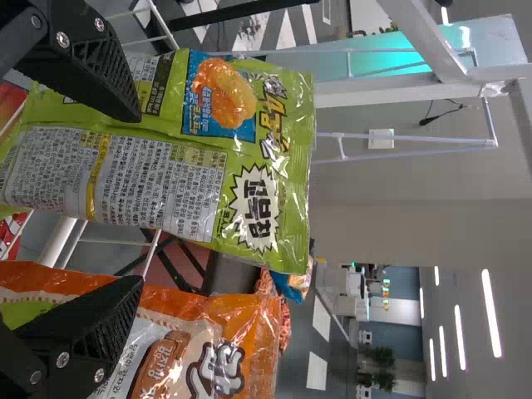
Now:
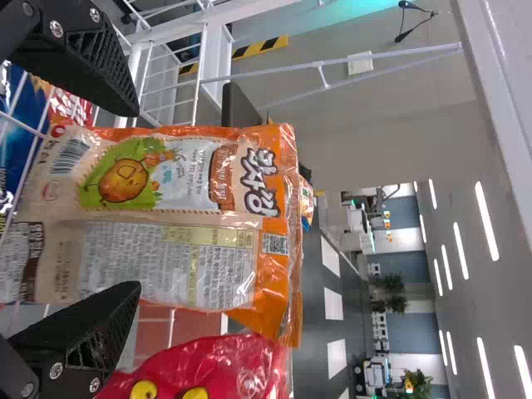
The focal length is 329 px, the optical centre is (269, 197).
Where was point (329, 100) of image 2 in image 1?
[345, 171]
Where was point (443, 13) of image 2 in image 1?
[472, 108]
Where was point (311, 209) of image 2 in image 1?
[307, 283]
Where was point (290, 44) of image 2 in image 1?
hidden
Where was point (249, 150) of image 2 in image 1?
[207, 346]
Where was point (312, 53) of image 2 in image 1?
[334, 120]
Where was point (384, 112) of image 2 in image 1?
[399, 194]
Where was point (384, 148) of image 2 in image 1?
[394, 228]
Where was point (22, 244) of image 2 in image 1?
out of view
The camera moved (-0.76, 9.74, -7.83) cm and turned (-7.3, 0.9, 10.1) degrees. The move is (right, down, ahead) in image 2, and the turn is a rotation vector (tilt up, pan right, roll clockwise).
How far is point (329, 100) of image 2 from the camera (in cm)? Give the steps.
Match in image 1: (345, 171)
Lens distortion: small
With the camera's turn undone = (345, 171) rotated by (7.3, -0.9, -10.1) degrees = (332, 116)
Parallax in y = 116 - 100 = 16 px
Pixels from centre = 116 - 197 = -81 px
Depth = (focal length * move down - pixels from centre * move ahead) / parallax = (329 * 9.74 - (-81) * (-7.83)) / 16 = (3204.46 - 634.23) / 16 = 2570.23 / 16 = 160.6 cm
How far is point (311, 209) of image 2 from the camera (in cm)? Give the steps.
Match in image 1: (307, 283)
Lens distortion: small
With the camera's turn undone = (307, 283) rotated by (7.3, -0.9, -10.1) degrees = (311, 232)
Parallax in y = 232 - 209 = 23 px
Pixels from centre = 232 - 197 = 35 px
Depth = (focal length * move down - pixels from centre * move ahead) / parallax = (329 * 9.74 - 35 * (-7.83)) / 23 = (3204.46 - (-274.05)) / 23 = 3478.51 / 23 = 151.2 cm
